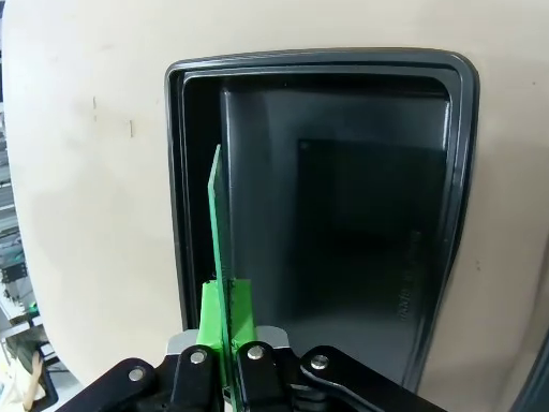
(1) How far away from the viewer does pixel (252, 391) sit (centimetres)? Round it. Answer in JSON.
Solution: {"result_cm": 9}
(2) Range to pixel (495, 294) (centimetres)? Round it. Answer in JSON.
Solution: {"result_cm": 14}
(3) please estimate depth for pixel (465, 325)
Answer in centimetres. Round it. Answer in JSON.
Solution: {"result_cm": 15}
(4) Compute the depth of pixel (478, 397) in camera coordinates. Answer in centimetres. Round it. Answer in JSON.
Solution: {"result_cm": 15}
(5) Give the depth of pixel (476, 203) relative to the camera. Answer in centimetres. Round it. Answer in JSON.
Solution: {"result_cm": 13}
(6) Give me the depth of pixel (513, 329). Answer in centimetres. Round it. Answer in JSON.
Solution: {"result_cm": 13}
